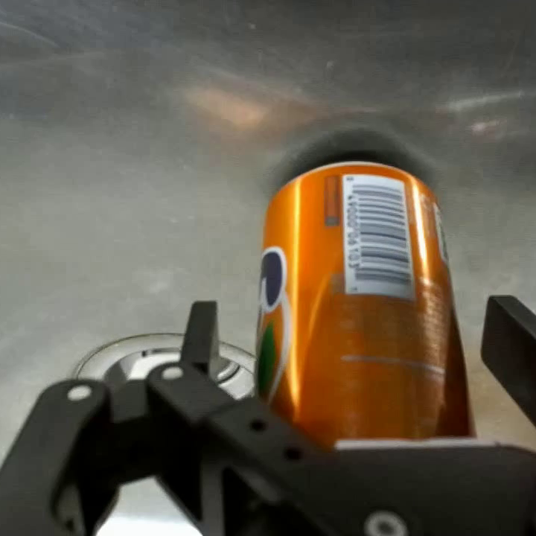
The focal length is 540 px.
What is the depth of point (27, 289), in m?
0.222
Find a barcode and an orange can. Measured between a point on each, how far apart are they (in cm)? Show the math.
Barcode: at (379, 270), depth ≈ 14.1 cm
Orange can: at (362, 369), depth ≈ 12.9 cm
Difference across the image ≈ 2.4 cm
Depth difference = 14.1 - 12.9 = 1.2 cm
Distance = sqrt(difference across the image^2 + depth difference^2) = sqrt(2.4^2 + 1.2^2) = 2.7 cm
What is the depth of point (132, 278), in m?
0.217
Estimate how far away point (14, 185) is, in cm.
18.7
